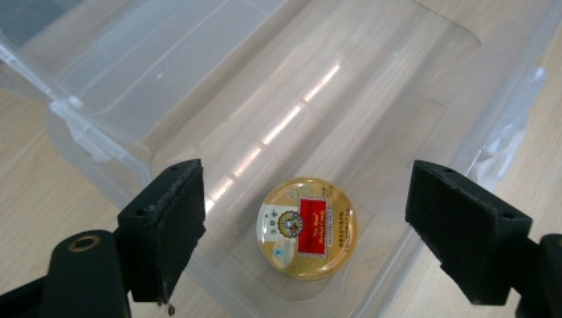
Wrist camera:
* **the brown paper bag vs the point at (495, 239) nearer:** Brown paper bag not visible.
